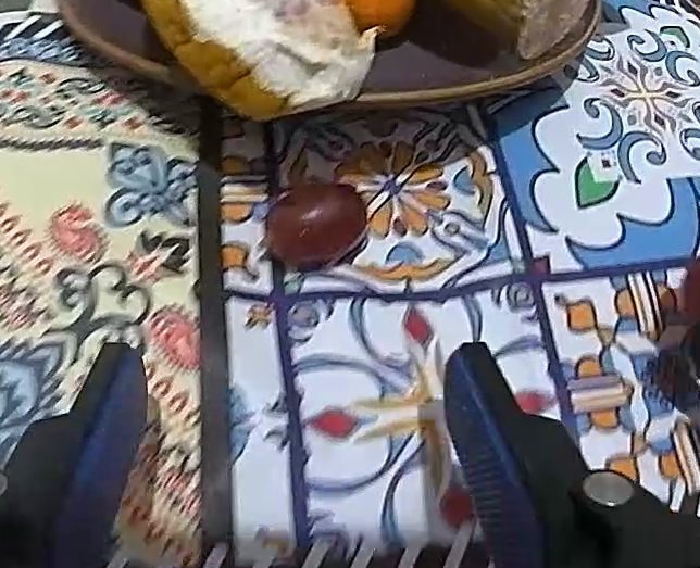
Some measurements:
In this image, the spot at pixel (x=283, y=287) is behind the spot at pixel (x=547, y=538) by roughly 9 cm.
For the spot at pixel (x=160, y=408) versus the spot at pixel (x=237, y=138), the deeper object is the spot at pixel (x=237, y=138).
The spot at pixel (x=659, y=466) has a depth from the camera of 15 cm.
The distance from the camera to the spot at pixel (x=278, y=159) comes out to 18 cm.
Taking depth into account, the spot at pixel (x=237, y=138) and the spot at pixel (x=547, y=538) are 14 cm apart.
